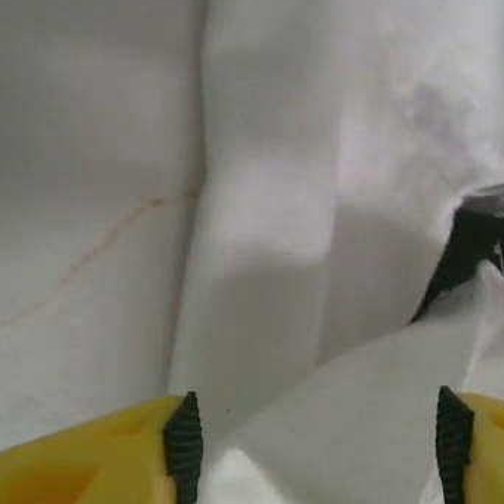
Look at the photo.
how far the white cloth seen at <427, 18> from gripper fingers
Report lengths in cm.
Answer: Approximately 11.1 centimetres
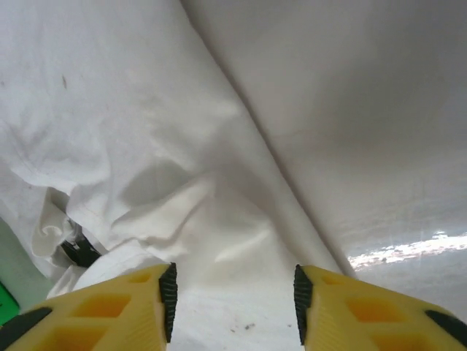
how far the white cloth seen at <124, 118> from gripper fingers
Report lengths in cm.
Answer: Approximately 10.3 centimetres
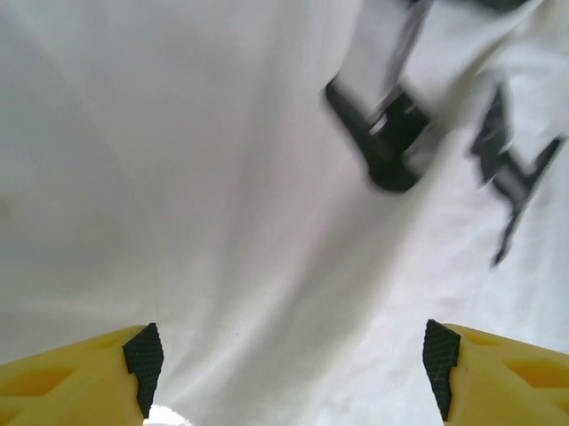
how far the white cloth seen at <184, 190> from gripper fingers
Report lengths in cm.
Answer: Approximately 7.5 centimetres
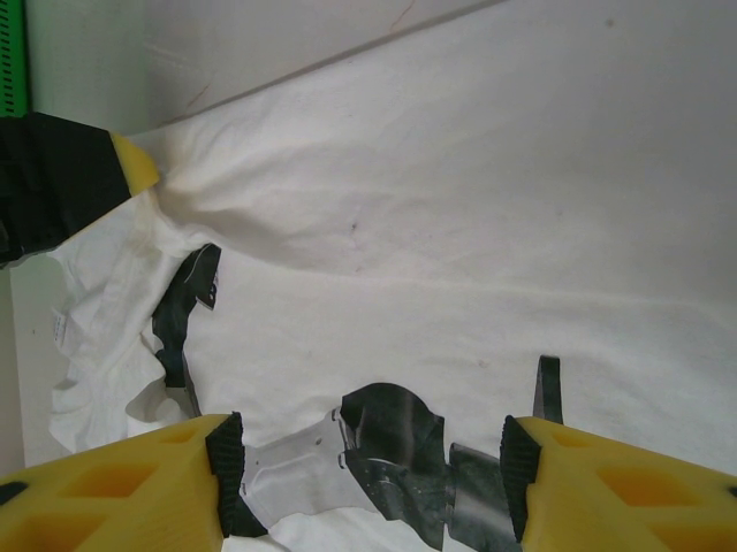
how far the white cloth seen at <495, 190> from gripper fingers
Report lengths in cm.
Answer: Approximately 9.3 centimetres
